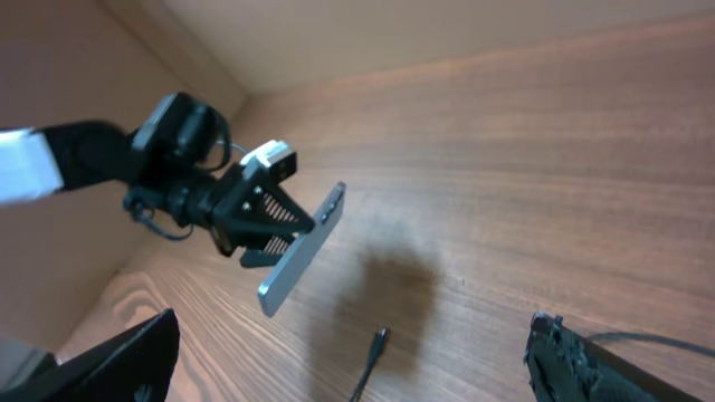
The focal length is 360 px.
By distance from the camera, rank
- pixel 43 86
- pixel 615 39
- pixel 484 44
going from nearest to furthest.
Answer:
pixel 615 39, pixel 484 44, pixel 43 86

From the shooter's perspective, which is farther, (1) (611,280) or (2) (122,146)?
(2) (122,146)

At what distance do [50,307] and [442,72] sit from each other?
93.4 cm

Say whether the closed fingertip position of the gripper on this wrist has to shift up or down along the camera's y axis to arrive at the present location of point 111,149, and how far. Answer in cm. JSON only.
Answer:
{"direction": "up", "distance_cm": 8.2}

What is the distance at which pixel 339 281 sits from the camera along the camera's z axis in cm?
46.8

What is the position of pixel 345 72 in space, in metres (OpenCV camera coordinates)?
(-0.018, -0.273, 0.772)

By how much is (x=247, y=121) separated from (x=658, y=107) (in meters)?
0.833

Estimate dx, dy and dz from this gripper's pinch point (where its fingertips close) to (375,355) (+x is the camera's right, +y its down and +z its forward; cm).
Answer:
(2.3, 12.8, 28.3)

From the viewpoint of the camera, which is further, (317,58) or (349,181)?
(317,58)

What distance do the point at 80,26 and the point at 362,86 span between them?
616mm

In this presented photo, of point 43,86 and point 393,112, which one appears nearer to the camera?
point 393,112

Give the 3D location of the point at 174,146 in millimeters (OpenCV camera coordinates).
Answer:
(-186, -55, 375)

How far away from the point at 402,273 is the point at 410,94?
1.090ft

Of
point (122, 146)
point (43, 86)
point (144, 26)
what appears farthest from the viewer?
point (144, 26)

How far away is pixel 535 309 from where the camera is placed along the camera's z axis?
325 millimetres

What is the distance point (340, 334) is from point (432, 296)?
119 mm

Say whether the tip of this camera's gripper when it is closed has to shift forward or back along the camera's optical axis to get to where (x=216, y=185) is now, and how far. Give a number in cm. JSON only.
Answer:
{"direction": "forward", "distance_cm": 25.4}

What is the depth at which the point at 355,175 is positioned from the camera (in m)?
0.573

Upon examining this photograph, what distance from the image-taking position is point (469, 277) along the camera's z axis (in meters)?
0.376

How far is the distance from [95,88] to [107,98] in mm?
29

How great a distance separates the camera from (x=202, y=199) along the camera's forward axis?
1.126 ft

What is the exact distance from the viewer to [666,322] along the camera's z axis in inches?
10.67

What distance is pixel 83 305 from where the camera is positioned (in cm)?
81.4

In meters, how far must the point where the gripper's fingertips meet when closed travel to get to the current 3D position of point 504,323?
0.286

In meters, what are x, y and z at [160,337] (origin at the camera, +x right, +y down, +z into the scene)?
(-0.047, 0.033, 0.086)

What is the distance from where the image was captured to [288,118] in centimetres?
82.0

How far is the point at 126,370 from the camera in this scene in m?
0.074
